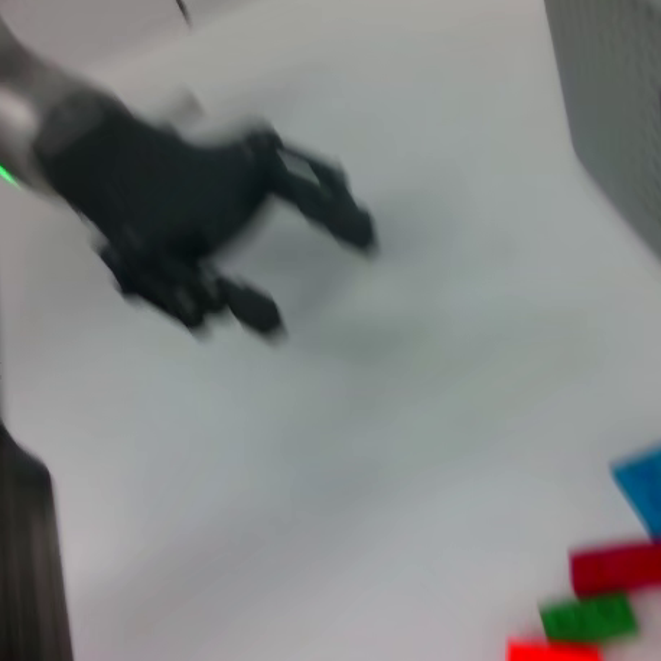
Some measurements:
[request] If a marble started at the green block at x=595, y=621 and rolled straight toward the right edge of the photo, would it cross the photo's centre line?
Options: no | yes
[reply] no
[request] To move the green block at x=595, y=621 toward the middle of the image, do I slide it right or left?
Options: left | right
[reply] left
